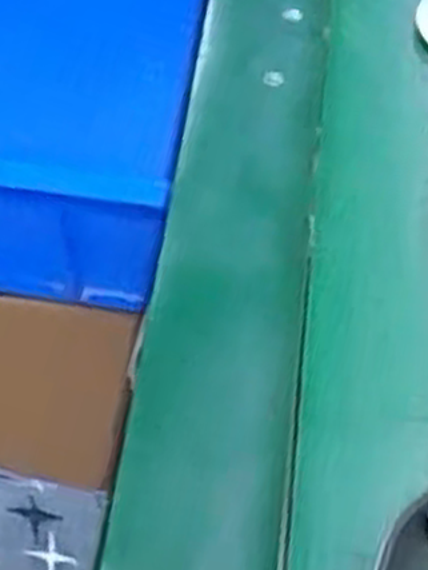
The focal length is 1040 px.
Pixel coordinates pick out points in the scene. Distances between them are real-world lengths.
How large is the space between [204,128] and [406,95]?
0.079 metres

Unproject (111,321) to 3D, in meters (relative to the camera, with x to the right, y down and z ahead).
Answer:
(-0.073, 0.025, 0.757)

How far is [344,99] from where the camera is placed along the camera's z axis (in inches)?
15.54

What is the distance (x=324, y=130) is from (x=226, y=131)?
3.7 centimetres

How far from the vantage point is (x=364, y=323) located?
1.120 feet

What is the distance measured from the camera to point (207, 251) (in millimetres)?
356

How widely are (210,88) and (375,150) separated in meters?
0.071

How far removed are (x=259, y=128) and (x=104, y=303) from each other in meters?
0.381

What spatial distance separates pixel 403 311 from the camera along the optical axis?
0.341 m

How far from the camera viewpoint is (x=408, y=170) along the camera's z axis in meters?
0.369

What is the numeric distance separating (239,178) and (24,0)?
2.164ft

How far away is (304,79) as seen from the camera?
40.1cm

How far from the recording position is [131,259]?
698 mm

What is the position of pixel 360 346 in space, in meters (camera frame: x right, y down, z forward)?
(0.047, 0.020, 0.337)

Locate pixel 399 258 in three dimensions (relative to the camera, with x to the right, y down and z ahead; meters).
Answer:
(0.063, -0.009, 0.352)

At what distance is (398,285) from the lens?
347 millimetres

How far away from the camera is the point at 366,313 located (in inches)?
13.53
